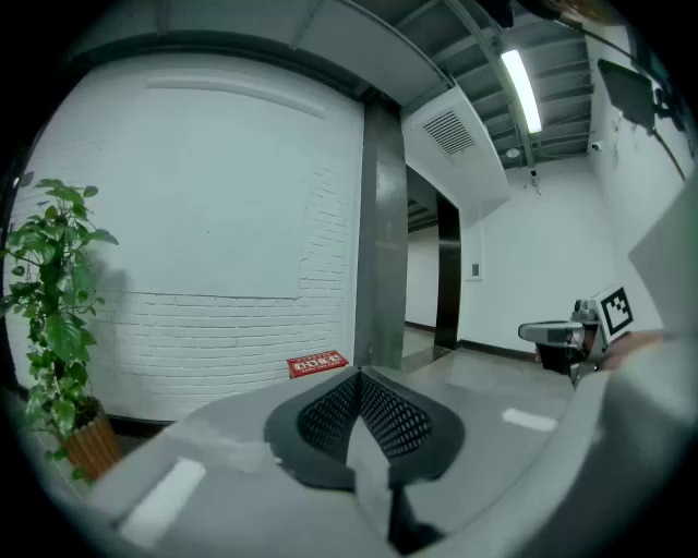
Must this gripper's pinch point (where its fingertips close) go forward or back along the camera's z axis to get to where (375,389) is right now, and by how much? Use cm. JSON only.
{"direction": "back", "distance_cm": 2.3}

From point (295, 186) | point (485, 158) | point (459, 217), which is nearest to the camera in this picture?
point (295, 186)

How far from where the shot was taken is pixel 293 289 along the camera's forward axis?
1.038 meters

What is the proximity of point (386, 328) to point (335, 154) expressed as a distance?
1.487 metres

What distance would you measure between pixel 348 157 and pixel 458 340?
3103mm

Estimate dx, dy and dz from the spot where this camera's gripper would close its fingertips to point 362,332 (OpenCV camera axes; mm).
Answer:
(78, 339, 1072)

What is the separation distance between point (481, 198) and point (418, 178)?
134.7 cm

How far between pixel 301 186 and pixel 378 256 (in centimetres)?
74.5

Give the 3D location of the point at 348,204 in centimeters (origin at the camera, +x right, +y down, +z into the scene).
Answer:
(-2.0, -61.7, 126.6)

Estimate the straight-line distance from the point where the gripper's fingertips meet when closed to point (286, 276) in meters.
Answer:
0.999

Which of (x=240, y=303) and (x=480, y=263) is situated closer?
(x=240, y=303)

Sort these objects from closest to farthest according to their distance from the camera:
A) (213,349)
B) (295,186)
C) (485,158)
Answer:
(213,349) → (295,186) → (485,158)

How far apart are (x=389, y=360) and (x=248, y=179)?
164.1cm

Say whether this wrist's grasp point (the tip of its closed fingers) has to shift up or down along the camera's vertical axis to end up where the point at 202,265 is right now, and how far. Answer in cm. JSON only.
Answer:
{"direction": "up", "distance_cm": 13.6}

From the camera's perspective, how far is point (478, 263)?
93.67 inches

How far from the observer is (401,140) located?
1.340 m

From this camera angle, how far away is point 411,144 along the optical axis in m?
1.477

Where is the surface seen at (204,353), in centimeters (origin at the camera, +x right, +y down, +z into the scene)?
(-85.5, 43.1, 72.6)

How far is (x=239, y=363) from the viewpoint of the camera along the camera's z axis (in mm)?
836

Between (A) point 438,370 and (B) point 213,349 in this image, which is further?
(A) point 438,370

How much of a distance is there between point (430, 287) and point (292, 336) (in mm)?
2880

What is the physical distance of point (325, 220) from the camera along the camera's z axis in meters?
1.160

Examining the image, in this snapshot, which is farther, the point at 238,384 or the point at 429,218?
the point at 429,218

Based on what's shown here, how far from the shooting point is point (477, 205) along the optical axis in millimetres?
2346

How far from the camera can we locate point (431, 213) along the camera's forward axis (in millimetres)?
2867

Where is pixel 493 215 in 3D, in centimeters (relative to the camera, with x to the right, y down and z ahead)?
(239.5, -109.4, 215.2)

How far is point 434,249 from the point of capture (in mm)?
3064
